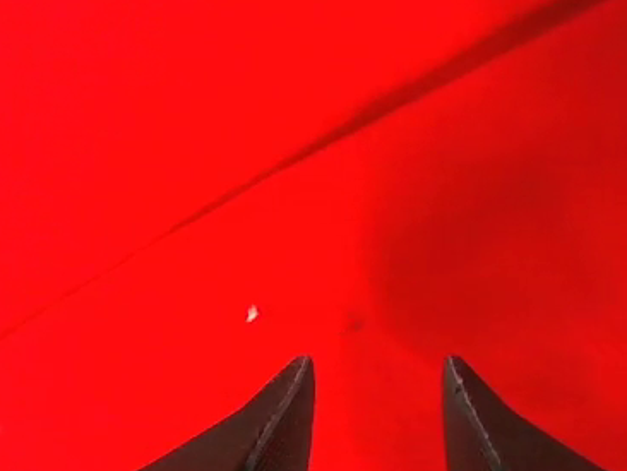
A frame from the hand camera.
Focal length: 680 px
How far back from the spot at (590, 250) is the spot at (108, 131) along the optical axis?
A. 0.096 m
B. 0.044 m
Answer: B
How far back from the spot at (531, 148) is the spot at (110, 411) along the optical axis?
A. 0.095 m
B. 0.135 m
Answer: A
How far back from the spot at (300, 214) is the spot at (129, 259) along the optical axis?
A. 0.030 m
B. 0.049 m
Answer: A
